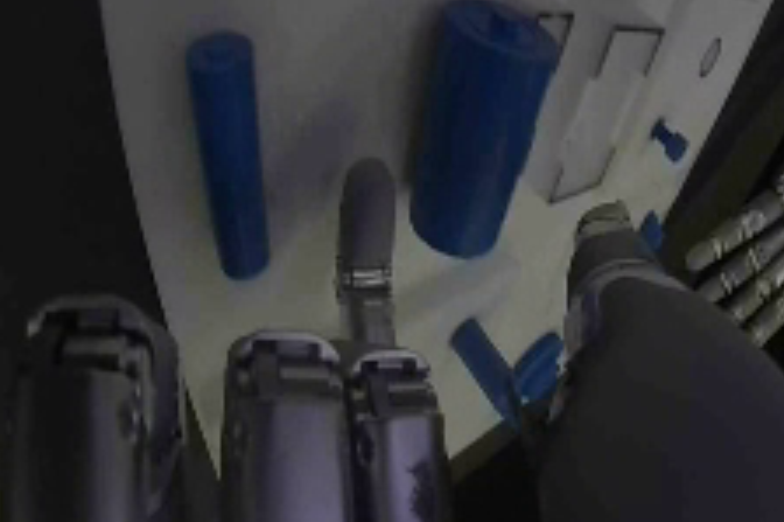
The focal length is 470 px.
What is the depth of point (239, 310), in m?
0.14
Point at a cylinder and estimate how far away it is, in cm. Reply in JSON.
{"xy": [477, 124], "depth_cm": 12.2}
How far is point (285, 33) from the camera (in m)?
0.10
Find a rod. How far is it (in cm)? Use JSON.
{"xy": [225, 148], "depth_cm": 9.7}
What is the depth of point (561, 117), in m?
0.17
